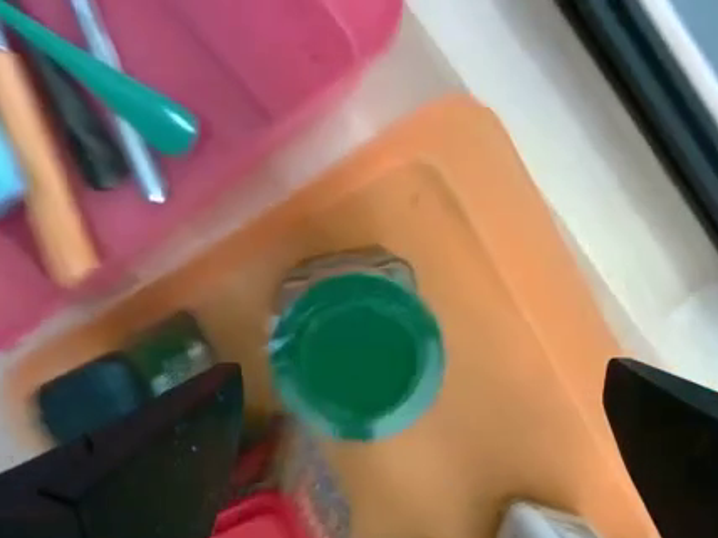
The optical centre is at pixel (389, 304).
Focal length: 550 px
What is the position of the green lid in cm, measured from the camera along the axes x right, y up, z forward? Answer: -0.8, -1.5, 13.8
